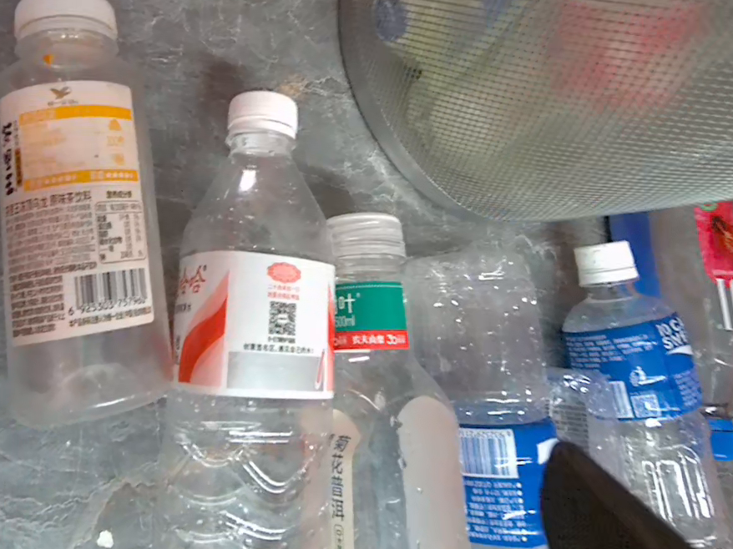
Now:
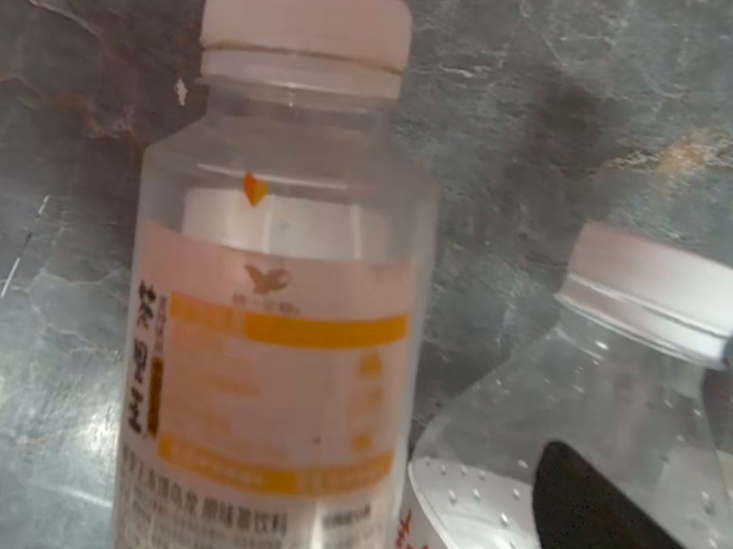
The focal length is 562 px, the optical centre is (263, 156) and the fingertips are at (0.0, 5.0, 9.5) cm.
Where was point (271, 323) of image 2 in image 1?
[66, 109]
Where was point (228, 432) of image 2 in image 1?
[55, 162]
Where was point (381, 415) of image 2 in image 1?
[125, 149]
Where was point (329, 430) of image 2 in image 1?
[101, 151]
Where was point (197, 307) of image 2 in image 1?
[32, 115]
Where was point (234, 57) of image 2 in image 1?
[30, 26]
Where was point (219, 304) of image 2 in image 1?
[41, 109]
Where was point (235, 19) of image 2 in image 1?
[29, 11]
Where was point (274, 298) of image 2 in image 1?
[65, 98]
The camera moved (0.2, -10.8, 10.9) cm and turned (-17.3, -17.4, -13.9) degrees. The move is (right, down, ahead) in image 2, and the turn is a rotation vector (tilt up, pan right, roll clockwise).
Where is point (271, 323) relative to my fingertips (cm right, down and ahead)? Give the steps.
In image 1: (66, 109)
Lens distortion: small
With the camera's turn undone = (66, 109) rotated by (17.3, 17.4, 13.9) degrees = (274, -92)
Parallax in y = -92 − 323 = -415 px
Pixels from centre = -92 − 156 = -248 px
Depth = (focal length × move down − pixels from centre × move ahead) ÷ parallax = (562 × (-10.8) − (-248) × 10.9) ÷ (-415) = (-6069.6 − (-2703.2)) ÷ (-415) = -3366.4 ÷ (-415) = 8.1 cm
Right of the camera = (x − centre x) × depth ÷ focal length = (271 − 263) × 8.1 ÷ 562 = 0.1 cm
Down from the camera = (y − centre y) × depth ÷ focal length = (323 − 156) × 8.1 ÷ 562 = 2.4 cm
Offset = (right, down, depth) − fingertips = (0.1, 2.4, 8.1) − (0.0, 5.0, 9.5) = (0.1, -2.6, -1.4) cm
Would the fingertips close on that exact spot? no
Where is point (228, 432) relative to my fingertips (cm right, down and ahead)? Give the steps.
In image 1: (55, 162)
Lens distortion: small
With the camera's turn undone = (55, 162) rotated by (17.3, 17.4, 13.9) degrees = (253, -37)
Parallax in y = -37 − 432 = -469 px
Pixels from centre = -37 − 156 = -193 px
Depth = (focal length × move down − pixels from centre × move ahead) ÷ parallax = (562 × (-10.8) − (-193) × 10.9) ÷ (-469) = (-6069.6 − (-2103.7)) ÷ (-469) = -3965.9 ÷ (-469) = 8.5 cm
Right of the camera ≈ -0.5 cm
Down from the camera ≈ 3.9 cm
Offset = (right, down, depth) − fingertips = (-0.5, 3.9, 8.5) − (0.0, 5.0, 9.5) = (-0.5, -1.1, -1.0) cm
Would the fingertips close on that exact spot? maybe
